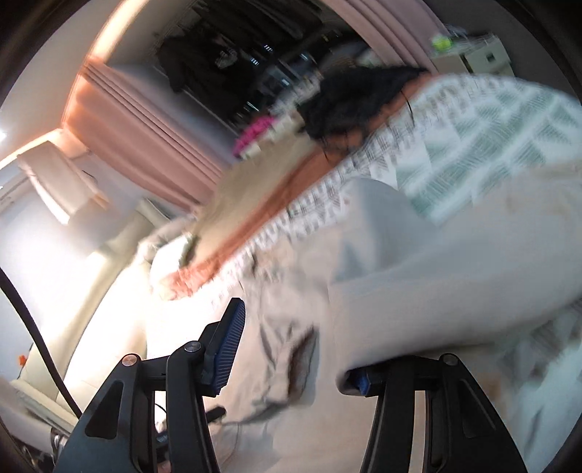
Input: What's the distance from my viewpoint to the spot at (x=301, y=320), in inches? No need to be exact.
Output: 12
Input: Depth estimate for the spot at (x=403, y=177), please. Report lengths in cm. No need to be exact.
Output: 32
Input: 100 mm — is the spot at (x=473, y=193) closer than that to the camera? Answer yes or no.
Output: No
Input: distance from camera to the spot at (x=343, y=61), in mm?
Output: 1067
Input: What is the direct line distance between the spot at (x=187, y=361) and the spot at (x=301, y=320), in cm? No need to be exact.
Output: 24
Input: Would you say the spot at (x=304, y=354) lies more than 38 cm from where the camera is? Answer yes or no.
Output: No
